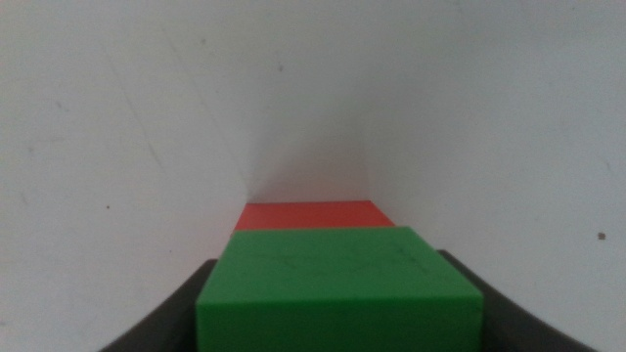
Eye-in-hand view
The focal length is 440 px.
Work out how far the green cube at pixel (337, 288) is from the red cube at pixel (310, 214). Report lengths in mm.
77
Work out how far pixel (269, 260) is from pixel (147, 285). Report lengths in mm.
102
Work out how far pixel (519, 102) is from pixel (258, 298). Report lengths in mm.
137
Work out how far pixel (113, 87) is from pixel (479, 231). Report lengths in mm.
151
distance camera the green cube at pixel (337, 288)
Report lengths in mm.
82
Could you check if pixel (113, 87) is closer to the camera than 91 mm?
no
